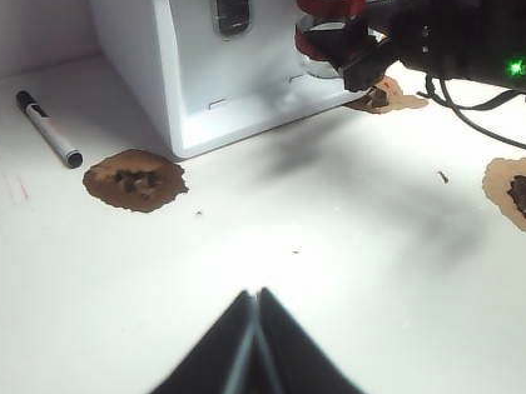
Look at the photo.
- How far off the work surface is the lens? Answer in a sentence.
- It's 0.395 m up.
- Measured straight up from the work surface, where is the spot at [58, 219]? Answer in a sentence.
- Its height is 0.000 m.
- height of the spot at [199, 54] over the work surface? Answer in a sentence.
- Its height is 0.093 m.
